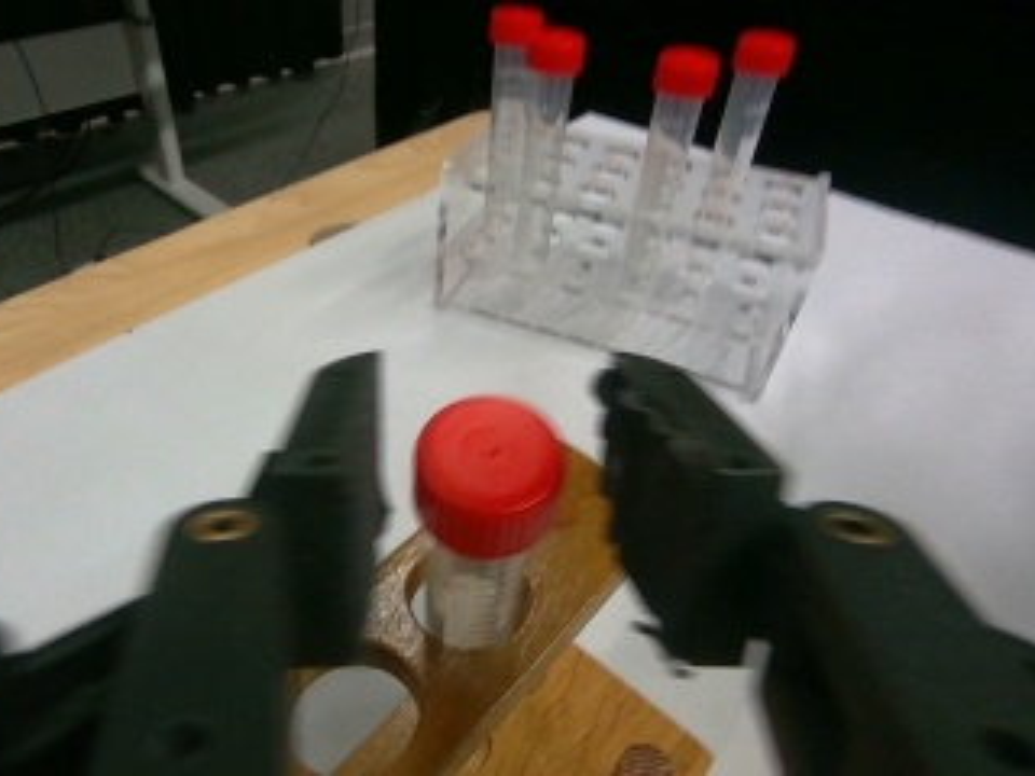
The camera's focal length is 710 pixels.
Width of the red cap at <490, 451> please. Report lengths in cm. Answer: 1.7 cm
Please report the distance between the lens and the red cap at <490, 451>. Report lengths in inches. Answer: 3.3 in
